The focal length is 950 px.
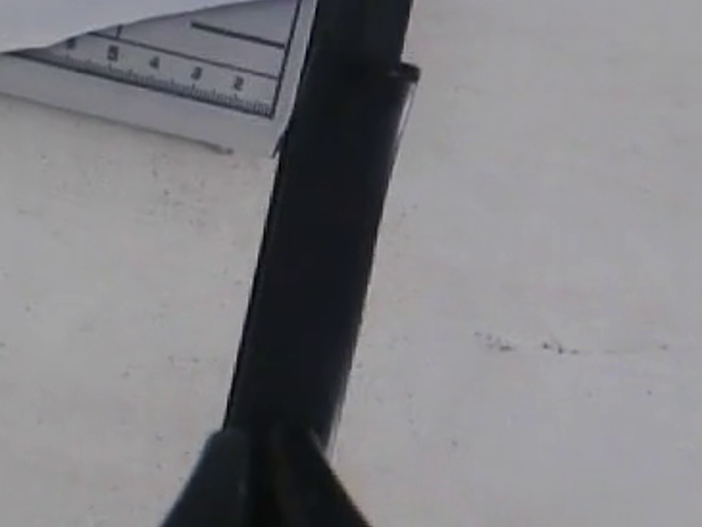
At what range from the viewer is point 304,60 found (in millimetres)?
223

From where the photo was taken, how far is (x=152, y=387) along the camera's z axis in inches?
9.70

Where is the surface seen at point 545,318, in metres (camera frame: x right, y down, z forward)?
(0.052, 0.015, 0.264)

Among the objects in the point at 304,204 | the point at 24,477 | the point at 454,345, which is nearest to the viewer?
the point at 304,204

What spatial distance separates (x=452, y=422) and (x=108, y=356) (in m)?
0.093

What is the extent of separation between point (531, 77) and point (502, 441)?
3.98 inches

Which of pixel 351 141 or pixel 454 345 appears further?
pixel 454 345

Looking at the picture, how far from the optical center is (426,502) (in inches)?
9.98

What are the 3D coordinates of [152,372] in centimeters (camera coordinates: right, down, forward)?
(-5.2, 2.9, 24.7)

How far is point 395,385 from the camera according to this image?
25.6 cm

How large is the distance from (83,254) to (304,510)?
0.169 m

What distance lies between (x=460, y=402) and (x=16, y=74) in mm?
142

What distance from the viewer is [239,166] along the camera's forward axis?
25.7 cm

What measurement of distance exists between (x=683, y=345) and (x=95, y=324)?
15.9 centimetres

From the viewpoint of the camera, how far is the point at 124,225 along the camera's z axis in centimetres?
25.0

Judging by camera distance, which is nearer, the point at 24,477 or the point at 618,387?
the point at 24,477

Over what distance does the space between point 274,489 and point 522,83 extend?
0.642 ft

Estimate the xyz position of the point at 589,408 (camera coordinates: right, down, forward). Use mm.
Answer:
(63, 39, 263)

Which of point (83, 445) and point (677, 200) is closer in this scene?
point (83, 445)

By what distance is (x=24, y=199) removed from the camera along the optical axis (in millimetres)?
247

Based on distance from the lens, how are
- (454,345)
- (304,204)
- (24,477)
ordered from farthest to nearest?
(454,345), (24,477), (304,204)

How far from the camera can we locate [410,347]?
0.846ft

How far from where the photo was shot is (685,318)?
0.885 feet
